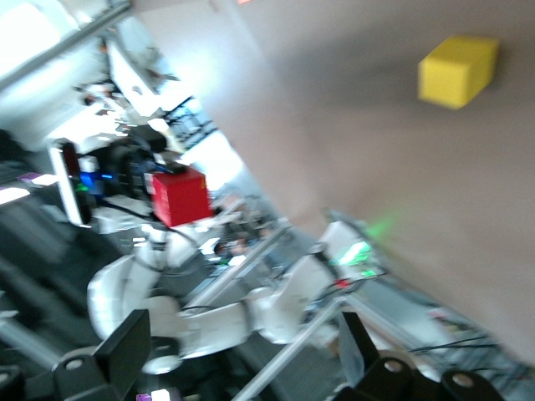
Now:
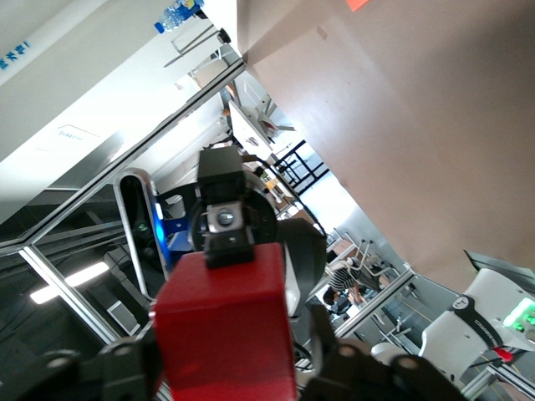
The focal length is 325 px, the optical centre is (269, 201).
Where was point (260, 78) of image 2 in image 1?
[149, 29]
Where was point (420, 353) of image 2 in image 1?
[283, 290]
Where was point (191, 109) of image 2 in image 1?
[67, 51]
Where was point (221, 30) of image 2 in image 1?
out of view
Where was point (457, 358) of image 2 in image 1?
[309, 291]
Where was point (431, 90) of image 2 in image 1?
[301, 80]
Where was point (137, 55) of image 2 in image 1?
out of view
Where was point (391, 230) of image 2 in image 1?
[271, 189]
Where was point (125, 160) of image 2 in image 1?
out of view
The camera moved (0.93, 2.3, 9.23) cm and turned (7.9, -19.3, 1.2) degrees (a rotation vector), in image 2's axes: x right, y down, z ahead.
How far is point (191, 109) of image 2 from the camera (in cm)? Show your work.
In image 1: (67, 51)
Lens distortion: small
Without the rotation = (67, 51) rotated by (-7.9, 19.3, -1.2) degrees = (200, 120)
Disparity in y = 120 - 109 = 11 px
Pixels from centre = 120 - 201 = -81 px
Depth = (focal length × move down - pixels from centre × move ahead) / disparity = (325 × 2.3 - (-81) × 9.23) / 11 = (747.5 - (-747.63)) / 11 = 1495.13 / 11 = 135.9 cm
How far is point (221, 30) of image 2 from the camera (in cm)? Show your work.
In image 1: out of view, so can't triangulate
Depth ≈ 126.7 cm
